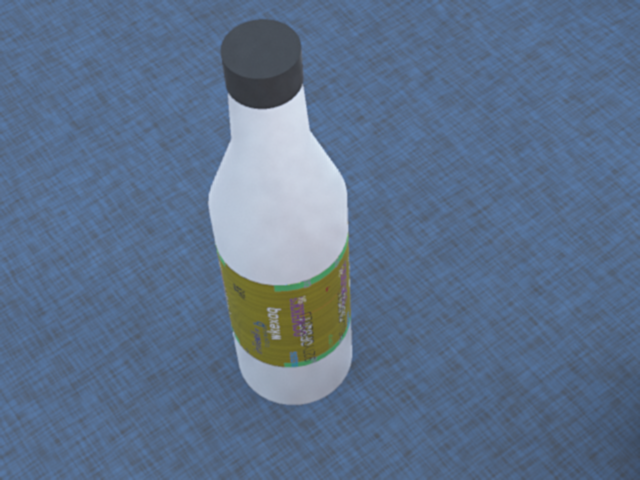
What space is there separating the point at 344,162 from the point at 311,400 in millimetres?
157

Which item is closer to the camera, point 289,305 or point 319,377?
point 289,305

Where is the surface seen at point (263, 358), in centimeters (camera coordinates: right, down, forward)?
(-2.7, 5.7, 58.3)

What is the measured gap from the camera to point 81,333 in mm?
647

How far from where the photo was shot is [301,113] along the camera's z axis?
0.466 meters

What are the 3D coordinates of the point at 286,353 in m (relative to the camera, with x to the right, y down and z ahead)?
(-0.016, 0.054, 0.574)

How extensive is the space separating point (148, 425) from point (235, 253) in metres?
0.144

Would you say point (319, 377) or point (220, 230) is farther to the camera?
point (319, 377)

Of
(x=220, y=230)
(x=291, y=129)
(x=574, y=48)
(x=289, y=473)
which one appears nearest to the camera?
(x=291, y=129)

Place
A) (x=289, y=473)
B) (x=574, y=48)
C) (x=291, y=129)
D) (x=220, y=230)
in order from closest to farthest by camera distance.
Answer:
(x=291, y=129) → (x=220, y=230) → (x=289, y=473) → (x=574, y=48)

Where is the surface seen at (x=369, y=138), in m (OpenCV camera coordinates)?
(0.029, -0.060, 0.716)

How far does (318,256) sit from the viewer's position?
1.689ft

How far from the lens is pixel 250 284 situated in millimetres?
529

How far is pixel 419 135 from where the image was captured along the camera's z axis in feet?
2.347

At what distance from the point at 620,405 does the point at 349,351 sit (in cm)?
14.0

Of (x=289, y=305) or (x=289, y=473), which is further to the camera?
(x=289, y=473)

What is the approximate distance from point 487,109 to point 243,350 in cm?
23.2

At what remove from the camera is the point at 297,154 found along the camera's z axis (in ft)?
1.570

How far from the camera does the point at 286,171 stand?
481 mm

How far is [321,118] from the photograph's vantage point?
72.6 cm

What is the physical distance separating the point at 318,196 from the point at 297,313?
0.231ft

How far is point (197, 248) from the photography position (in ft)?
2.216

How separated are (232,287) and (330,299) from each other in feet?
0.148
